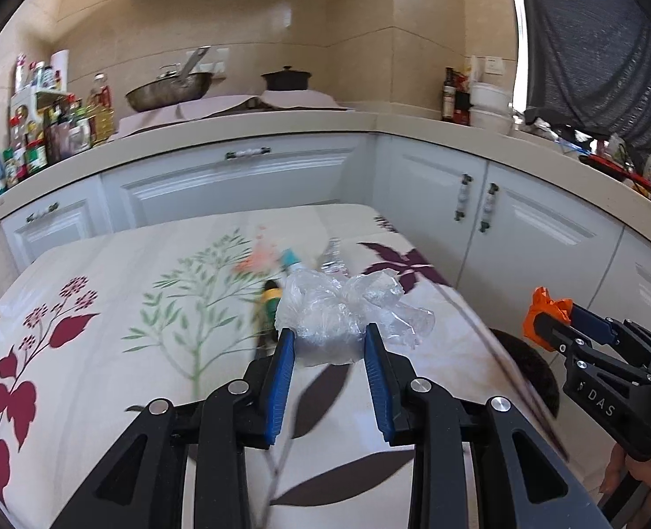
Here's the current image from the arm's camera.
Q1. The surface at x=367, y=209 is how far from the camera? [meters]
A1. 0.485

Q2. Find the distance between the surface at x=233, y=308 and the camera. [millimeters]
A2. 253

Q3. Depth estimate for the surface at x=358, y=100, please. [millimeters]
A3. 958

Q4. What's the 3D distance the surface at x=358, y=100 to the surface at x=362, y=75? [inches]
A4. 4.4

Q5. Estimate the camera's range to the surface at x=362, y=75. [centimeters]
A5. 88.4

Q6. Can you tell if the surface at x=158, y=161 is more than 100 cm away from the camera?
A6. no

